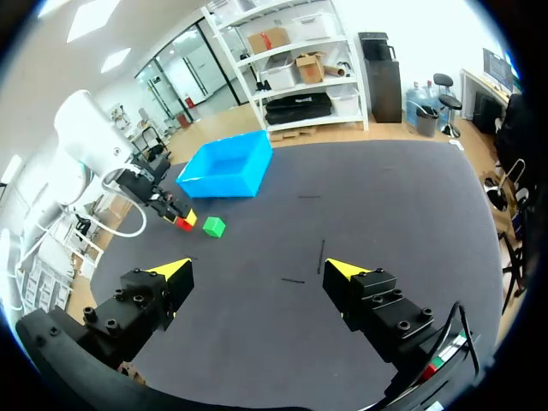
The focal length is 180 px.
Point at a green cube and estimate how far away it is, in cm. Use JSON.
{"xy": [214, 226], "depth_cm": 35.1}
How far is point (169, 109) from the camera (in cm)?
375.5
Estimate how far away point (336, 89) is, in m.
1.523
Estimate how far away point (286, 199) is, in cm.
36.5
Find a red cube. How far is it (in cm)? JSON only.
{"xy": [183, 224], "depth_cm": 40.0}
